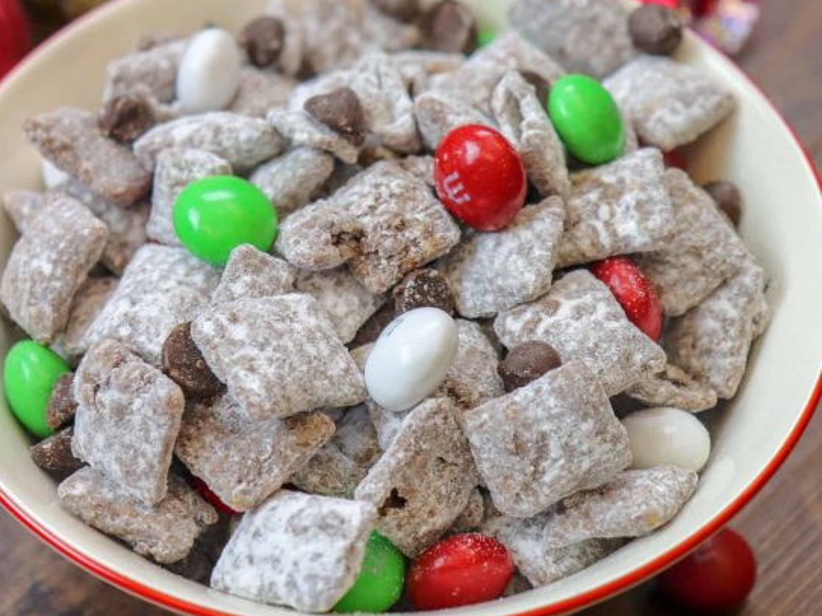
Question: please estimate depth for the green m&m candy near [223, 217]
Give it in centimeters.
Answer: It's about 29.0 centimeters away.

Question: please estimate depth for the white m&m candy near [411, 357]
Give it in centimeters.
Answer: It's about 27.4 centimeters away.

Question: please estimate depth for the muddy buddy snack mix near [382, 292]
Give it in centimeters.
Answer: It's about 29.2 centimeters away.

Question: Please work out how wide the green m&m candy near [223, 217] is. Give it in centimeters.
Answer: 1.3 centimeters

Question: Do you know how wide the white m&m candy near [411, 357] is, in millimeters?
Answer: It's about 10 millimeters across.

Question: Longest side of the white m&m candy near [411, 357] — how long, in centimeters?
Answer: 1.5 centimeters end to end.

